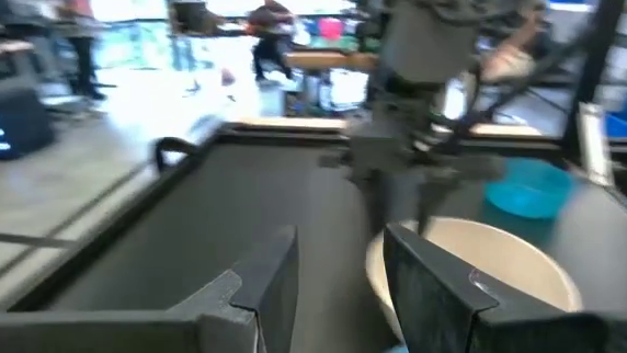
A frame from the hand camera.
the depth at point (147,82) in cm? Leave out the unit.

352.5

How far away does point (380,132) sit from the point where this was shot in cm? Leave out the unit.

31.1

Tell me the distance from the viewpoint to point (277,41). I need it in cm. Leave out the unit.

311.4

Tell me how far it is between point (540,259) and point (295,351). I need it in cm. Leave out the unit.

24.0

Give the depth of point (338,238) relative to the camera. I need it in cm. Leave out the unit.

46.5

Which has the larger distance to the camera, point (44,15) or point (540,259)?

point (44,15)

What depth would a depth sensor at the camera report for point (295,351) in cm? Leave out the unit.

31.3

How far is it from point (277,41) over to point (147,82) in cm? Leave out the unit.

143.4

